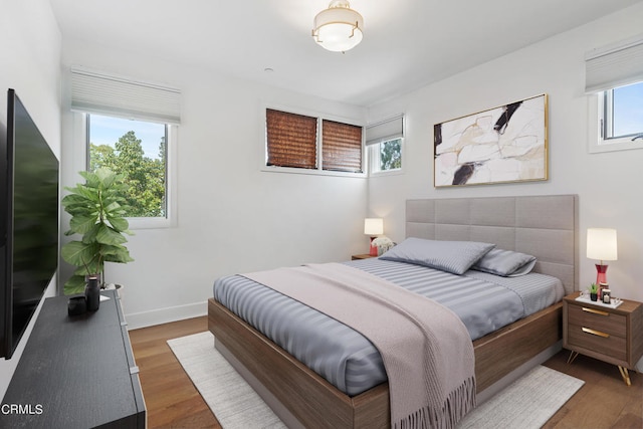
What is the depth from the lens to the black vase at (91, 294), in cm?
197.3
